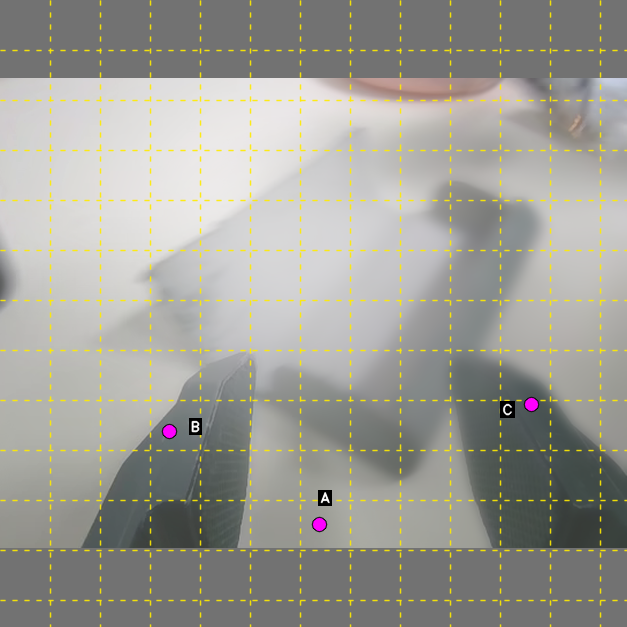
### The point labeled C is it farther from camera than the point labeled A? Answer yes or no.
No

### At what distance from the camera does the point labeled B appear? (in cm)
6.9 centimeters

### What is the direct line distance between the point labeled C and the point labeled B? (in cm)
5.8 centimeters

